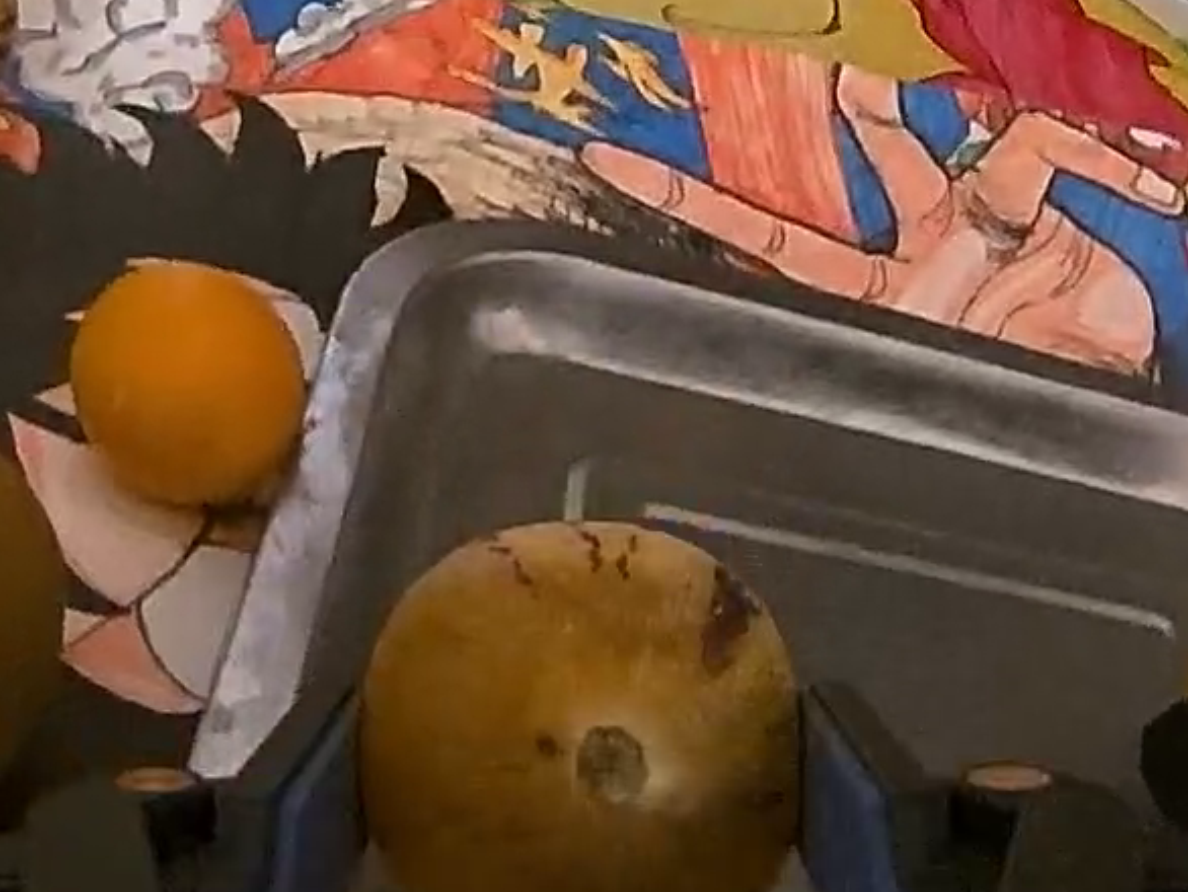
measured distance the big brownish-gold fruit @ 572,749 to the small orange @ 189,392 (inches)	3.8
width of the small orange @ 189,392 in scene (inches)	1.3
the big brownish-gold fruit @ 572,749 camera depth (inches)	5.0
